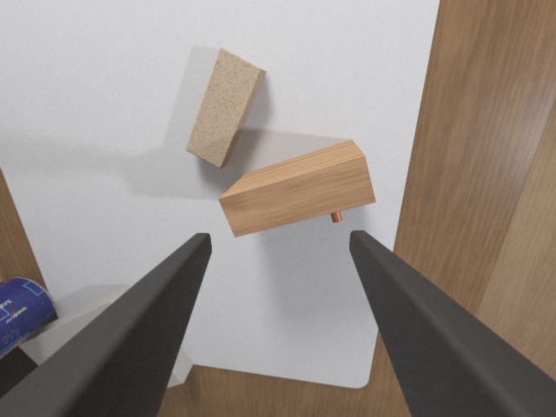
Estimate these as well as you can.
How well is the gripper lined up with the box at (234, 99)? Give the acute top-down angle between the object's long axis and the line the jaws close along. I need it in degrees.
about 62 degrees

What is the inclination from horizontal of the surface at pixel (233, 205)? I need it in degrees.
about 0 degrees

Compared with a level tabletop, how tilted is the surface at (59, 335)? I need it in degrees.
about 0 degrees

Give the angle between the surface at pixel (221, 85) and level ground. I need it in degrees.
about 0 degrees

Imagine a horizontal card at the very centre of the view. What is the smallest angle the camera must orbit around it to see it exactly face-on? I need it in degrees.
about 23 degrees

